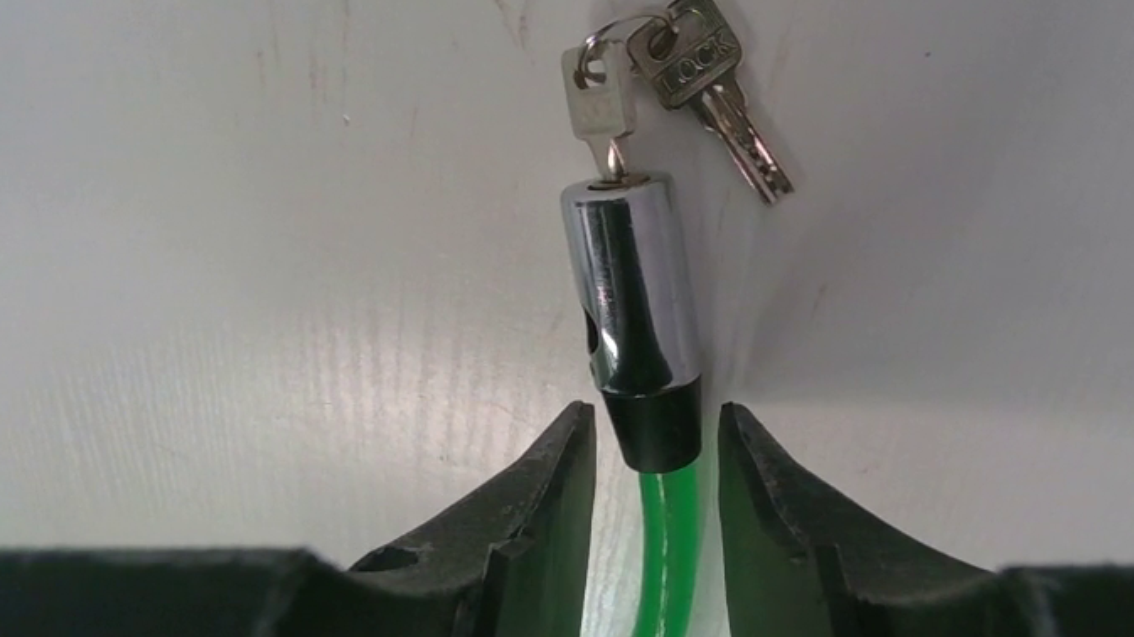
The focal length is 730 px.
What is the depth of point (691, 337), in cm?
14.0
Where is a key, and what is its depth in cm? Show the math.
Position in the image: (686, 54)
Endpoints: (668, 25), (782, 195)
Size in the image = √((782 - 668)² + (195 - 25)²) = 205 px
Actual size ≈ 3.7 cm
Distance from the camera = focal length × actual size / size in the image = 730 × 3.7 / 205 = 13.2 cm
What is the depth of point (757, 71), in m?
0.132
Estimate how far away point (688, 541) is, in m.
0.170
